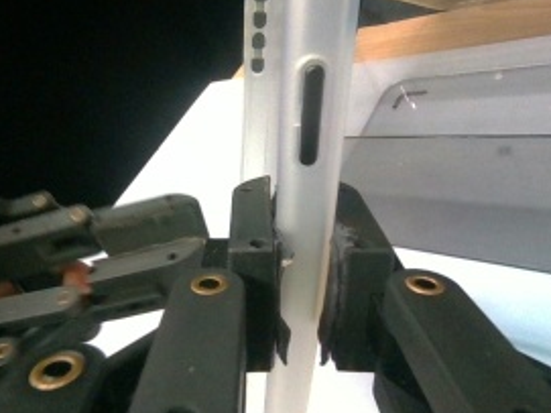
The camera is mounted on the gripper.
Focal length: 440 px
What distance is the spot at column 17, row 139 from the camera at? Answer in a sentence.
Relative to the camera, the spot at column 17, row 139 sits at a depth of 84.1cm.
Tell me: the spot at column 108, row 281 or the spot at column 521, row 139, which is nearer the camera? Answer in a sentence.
Of the spot at column 521, row 139 and the spot at column 108, row 281, the one nearer the lens is the spot at column 108, row 281.
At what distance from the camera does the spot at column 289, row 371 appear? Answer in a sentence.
From where the picture was taken, the spot at column 289, row 371 is about 8.9cm away.
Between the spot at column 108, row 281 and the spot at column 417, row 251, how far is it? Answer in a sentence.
The estimated distance from the spot at column 108, row 281 to the spot at column 417, row 251 is 19.0cm.
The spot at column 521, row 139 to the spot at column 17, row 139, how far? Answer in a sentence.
Measured point to point, the spot at column 521, row 139 and the spot at column 17, row 139 are 87.3cm apart.
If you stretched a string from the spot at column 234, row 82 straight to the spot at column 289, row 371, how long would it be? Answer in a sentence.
The spot at column 234, row 82 and the spot at column 289, row 371 are 51.0cm apart.
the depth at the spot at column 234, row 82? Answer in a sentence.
Looking through the camera, the spot at column 234, row 82 is about 55.9cm away.
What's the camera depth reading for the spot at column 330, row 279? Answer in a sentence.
The scene depth at the spot at column 330, row 279 is 8.2cm.
